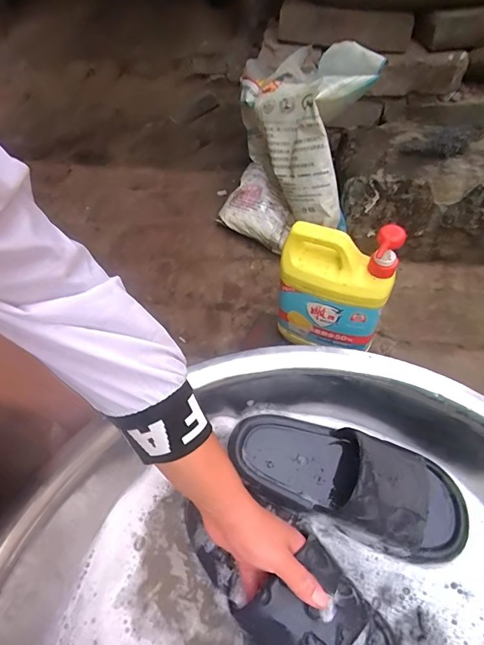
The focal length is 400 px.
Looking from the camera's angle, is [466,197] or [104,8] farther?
[104,8]

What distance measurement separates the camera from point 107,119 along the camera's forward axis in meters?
1.182

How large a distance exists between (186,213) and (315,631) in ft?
2.511

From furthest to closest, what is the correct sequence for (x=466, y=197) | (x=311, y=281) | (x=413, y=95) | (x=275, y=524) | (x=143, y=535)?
(x=413, y=95)
(x=466, y=197)
(x=311, y=281)
(x=143, y=535)
(x=275, y=524)

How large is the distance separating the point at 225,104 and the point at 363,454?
1051 millimetres

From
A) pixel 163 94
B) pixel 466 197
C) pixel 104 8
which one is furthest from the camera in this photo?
pixel 104 8

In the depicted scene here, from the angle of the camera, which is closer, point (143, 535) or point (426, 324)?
point (143, 535)

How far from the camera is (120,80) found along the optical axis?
1.221 metres

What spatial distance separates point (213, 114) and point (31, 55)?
0.660 m

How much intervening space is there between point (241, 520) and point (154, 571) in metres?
0.138

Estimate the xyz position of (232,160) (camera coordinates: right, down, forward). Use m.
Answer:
(-0.023, -0.397, 0.970)

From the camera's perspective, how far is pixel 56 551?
0.403 m

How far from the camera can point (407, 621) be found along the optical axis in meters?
0.394

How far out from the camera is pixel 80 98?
1.208 m

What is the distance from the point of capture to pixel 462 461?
0.469m

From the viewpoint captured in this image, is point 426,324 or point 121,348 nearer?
point 121,348

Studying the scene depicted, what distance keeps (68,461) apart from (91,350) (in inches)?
7.33

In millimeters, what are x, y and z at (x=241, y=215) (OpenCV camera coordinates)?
(-1, -212, 783)

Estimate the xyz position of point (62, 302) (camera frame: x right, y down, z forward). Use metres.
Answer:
(-0.121, -0.014, 0.267)

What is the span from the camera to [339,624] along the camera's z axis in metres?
0.361

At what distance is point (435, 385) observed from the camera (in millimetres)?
425

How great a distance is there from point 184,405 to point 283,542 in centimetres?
16.0

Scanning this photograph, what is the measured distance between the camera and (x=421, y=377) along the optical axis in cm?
43.0
